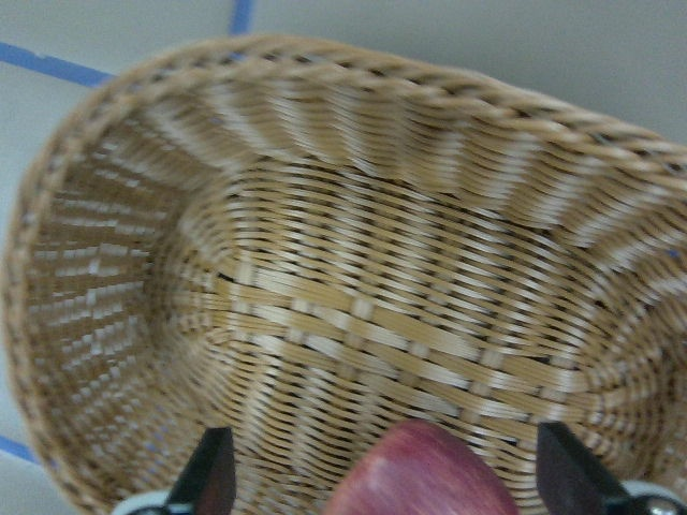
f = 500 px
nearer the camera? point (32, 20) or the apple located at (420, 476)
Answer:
The apple located at (420, 476).
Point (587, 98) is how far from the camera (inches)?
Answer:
9.1 in.
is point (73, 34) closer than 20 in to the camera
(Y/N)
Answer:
Y.
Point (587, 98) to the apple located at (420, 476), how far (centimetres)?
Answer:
18.4 cm.
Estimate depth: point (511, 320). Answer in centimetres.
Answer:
24.0 cm.
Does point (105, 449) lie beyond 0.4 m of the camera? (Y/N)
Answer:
N.
